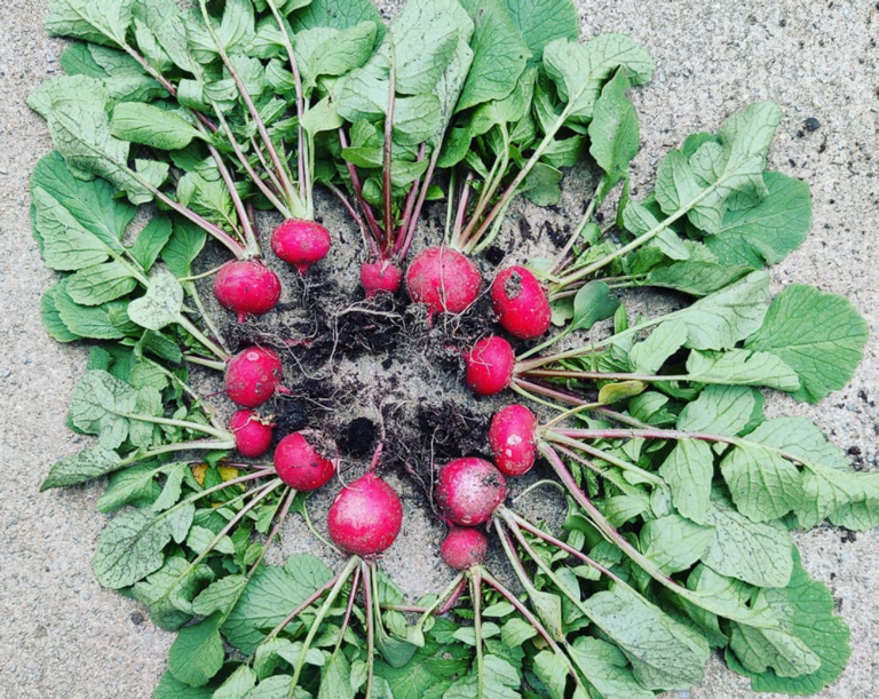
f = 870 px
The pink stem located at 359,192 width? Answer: About 3 mm.
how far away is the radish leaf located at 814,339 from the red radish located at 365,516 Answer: About 217 mm.
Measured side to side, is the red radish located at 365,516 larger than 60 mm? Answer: No.
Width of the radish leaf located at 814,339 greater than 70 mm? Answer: No.
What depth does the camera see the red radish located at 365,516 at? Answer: About 385 mm.
